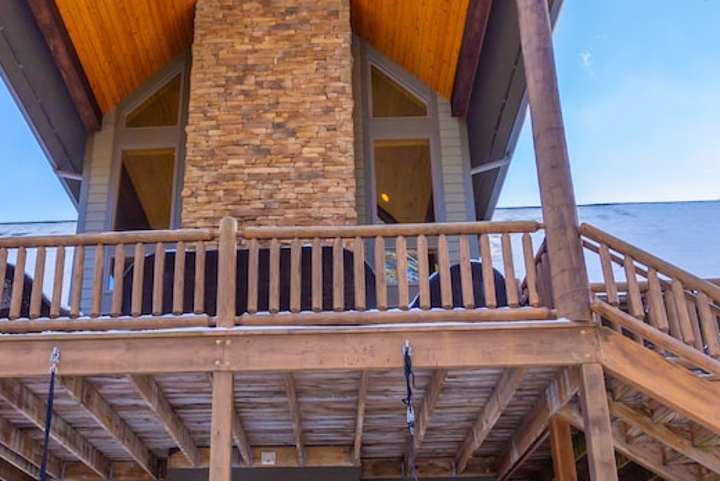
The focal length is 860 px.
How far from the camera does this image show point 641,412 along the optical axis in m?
6.49

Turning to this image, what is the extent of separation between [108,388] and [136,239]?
1.42 meters

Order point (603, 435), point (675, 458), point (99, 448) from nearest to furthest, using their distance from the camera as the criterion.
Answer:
point (603, 435) → point (675, 458) → point (99, 448)

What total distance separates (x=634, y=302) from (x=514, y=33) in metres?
4.25

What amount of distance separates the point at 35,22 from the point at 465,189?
17.2 feet

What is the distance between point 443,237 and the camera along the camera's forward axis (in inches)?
242

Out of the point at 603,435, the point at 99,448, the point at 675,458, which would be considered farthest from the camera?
the point at 99,448

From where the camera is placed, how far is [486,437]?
8275mm

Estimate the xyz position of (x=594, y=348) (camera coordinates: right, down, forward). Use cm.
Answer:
(149, 68, 574)

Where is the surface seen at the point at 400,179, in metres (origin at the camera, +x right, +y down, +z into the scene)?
(0.50, -0.77, 10.73)

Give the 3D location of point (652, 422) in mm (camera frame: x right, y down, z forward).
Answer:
(2052, 1265, 6410)

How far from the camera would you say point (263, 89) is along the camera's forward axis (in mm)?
9883

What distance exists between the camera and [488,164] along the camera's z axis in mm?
11146

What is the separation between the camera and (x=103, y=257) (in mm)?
8200

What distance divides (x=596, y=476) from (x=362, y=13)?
6810mm

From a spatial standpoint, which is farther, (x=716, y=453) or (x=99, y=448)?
(x=99, y=448)

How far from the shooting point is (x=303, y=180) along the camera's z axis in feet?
31.0

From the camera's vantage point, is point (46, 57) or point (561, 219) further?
point (46, 57)

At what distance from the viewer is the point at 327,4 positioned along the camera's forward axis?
1045cm

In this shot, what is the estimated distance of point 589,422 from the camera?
18.4 feet

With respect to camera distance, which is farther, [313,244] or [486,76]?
[486,76]

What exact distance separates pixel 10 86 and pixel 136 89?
1.76 meters

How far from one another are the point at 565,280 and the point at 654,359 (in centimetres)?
72
